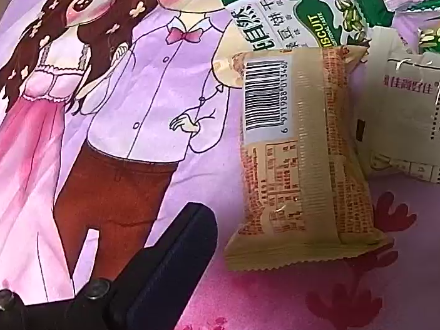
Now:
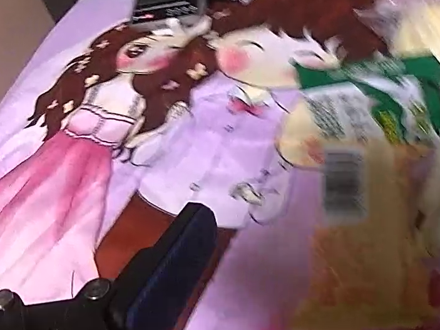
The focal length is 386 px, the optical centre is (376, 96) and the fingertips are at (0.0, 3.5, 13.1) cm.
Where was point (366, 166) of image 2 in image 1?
[291, 73]
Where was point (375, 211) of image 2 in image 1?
[303, 124]
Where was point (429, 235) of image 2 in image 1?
[371, 147]
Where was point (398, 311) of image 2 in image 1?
[337, 238]
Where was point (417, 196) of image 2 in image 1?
[354, 104]
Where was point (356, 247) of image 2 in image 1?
[284, 167]
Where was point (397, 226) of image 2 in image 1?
[327, 140]
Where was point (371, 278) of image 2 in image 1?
[302, 202]
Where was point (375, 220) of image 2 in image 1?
[303, 134]
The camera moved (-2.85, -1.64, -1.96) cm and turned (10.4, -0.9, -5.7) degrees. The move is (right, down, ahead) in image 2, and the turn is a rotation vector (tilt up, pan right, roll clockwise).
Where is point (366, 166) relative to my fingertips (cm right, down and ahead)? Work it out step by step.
In image 1: (291, 73)
Lens distortion: small
Corrected for the turn = (291, 73) rotated by (-10.4, 0.9, 5.7) degrees = (296, 135)
Shift in x = 296 - 366 = -70 px
Pixels from centre = 296 - 376 = -80 px
Depth = (focal length * move right - pixels from centre * move ahead) / shift = (386 * (-2.85) - (-80) * (-1.96)) / (-70) = (-1100.1 - 156.8) / (-70) = -1256.9 / (-70) = 18.0 cm
Right of the camera = (x - centre x) * depth / focal length = (366 - 376) * 18.0 / 386 = -0.5 cm
Down from the camera = (y - centre y) * depth / focal length = (166 - 96) * 18.0 / 386 = 3.3 cm
Offset = (right, down, depth) - fingertips = (-0.5, 3.3, 18.0) - (0.0, 3.5, 13.1) = (-0.5, -0.2, 4.9) cm
Between the fingers? no
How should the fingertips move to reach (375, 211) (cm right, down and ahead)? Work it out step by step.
In image 1: (303, 124)
Lens distortion: small
Corrected for the turn = (303, 124) rotated by (-10.4, 0.9, 5.7) degrees = (301, 188)
Shift in x = 301 - 375 = -74 px
Pixels from centre = 301 - 376 = -75 px
Depth = (focal length * move right - pixels from centre * move ahead) / shift = (386 * (-2.85) - (-75) * (-1.96)) / (-74) = (-1100.1 - 147) / (-74) = -1247.1 / (-74) = 16.9 cm
Right of the camera ≈ 0.0 cm
Down from the camera ≈ 5.2 cm
Offset = (right, down, depth) - fingertips = (0.0, 5.2, 16.9) - (0.0, 3.5, 13.1) = (0.0, 1.7, 3.8) cm
Between the fingers? no
